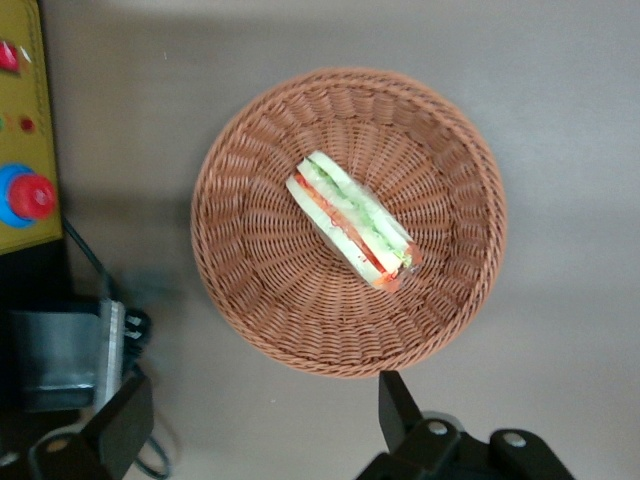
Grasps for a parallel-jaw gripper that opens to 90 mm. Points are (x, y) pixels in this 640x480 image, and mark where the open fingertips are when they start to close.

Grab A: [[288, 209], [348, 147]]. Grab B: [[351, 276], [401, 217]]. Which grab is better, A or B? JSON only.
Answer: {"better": "B", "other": "slips"}

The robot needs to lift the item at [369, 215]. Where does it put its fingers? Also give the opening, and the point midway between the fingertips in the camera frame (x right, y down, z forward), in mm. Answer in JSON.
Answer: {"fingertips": [[331, 269], [402, 204]], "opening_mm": 79, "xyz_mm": [35, -6, 317]}

